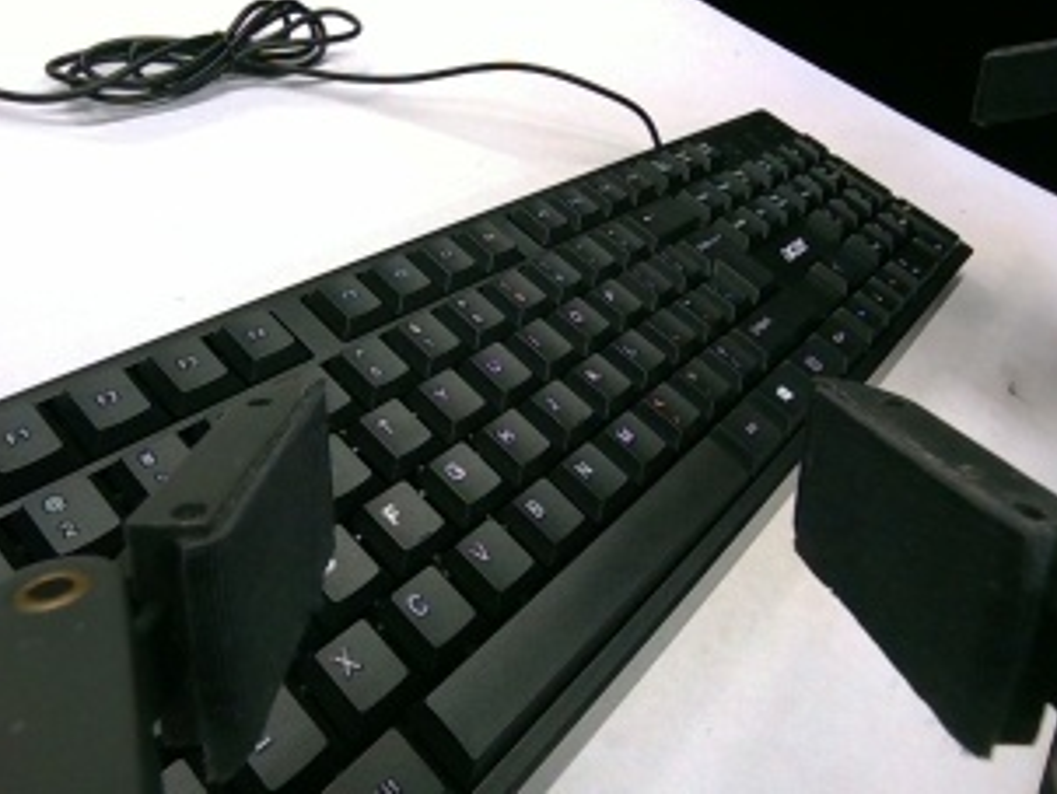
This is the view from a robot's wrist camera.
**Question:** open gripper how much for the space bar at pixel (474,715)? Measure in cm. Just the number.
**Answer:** 1.6

